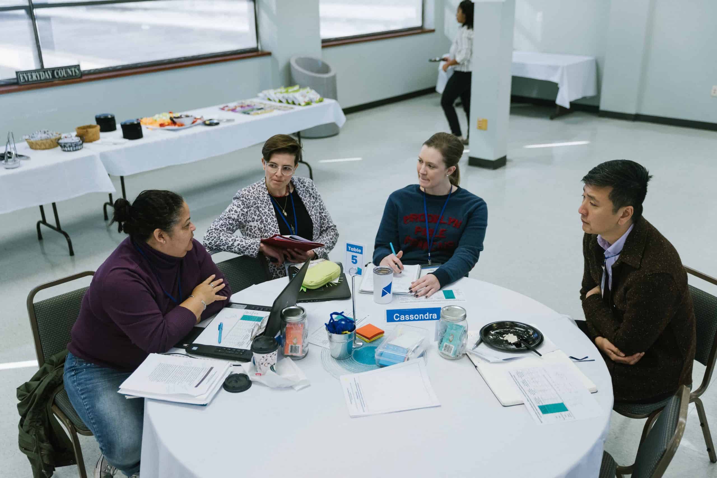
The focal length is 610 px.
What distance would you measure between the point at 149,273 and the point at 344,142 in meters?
5.60

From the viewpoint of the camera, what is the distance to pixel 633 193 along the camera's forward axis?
213 cm

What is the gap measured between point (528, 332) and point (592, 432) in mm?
503

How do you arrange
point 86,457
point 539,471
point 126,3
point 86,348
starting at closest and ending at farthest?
point 539,471, point 86,348, point 86,457, point 126,3

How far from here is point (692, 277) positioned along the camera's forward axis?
161 inches

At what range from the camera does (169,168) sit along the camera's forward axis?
22.2 feet

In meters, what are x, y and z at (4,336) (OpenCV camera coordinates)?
(-2.02, 0.56, 3.48)

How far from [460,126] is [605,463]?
669 centimetres

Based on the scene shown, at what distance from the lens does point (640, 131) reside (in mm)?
7820

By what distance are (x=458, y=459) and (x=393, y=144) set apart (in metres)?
6.08

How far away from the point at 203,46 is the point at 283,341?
6196 millimetres

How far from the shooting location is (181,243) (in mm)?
2174

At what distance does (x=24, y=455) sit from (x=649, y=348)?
2533mm

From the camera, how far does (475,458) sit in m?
1.57

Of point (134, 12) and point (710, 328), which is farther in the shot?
point (134, 12)

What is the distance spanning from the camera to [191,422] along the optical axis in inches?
67.0

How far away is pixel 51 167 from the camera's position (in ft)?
14.0

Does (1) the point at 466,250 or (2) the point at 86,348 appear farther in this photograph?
(1) the point at 466,250

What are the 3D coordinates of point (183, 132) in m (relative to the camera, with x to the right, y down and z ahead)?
(-1.46, -0.88, 5.10)

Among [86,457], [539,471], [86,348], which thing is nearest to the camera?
[539,471]

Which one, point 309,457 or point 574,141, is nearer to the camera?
point 309,457

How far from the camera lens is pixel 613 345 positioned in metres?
2.25

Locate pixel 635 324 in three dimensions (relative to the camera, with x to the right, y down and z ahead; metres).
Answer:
(0.97, 0.30, 2.14)
